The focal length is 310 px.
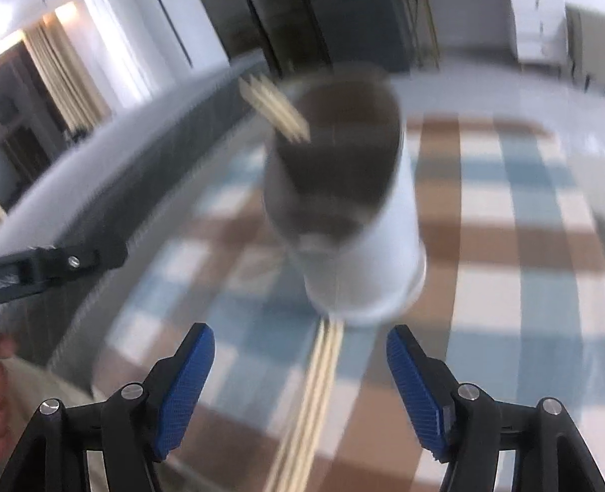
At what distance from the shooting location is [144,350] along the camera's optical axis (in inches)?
12.82

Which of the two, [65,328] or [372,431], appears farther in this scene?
[65,328]

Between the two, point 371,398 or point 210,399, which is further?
point 210,399

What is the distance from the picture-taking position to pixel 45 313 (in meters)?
0.50

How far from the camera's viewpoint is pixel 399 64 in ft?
5.18

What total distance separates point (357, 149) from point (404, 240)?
0.07 m

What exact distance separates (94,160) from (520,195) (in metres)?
1.21

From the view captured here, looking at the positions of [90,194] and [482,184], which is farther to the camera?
[90,194]

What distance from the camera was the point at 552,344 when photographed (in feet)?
0.60

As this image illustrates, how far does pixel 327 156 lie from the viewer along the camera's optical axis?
0.22 m

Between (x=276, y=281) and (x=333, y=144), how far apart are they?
0.17 m

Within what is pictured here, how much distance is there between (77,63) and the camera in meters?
2.76

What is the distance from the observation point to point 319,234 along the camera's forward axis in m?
0.22

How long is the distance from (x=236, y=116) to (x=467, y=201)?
0.90 m

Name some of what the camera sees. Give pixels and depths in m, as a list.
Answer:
- checked tablecloth (490, 220): 0.290 m
- white round utensil holder (374, 261): 0.201 m

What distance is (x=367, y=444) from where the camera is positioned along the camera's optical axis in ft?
0.63

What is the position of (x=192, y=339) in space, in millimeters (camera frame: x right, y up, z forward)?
(-40, -34, 103)

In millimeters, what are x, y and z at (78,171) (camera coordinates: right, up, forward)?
(-839, 282, 916)
